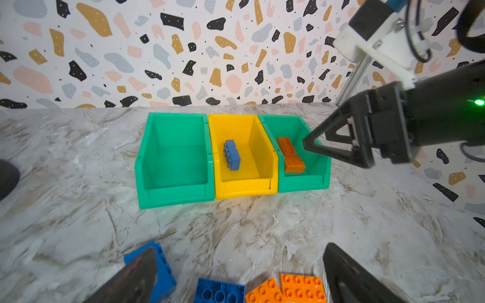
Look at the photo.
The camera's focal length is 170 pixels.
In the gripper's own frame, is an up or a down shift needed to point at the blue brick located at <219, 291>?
down
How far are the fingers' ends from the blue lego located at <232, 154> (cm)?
28.1
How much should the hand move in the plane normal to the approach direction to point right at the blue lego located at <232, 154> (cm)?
1.5 left and 7.4 down
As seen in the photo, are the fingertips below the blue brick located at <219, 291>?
no
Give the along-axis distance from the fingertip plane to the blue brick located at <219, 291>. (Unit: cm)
5.9
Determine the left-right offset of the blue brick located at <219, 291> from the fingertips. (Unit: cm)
2.6 left
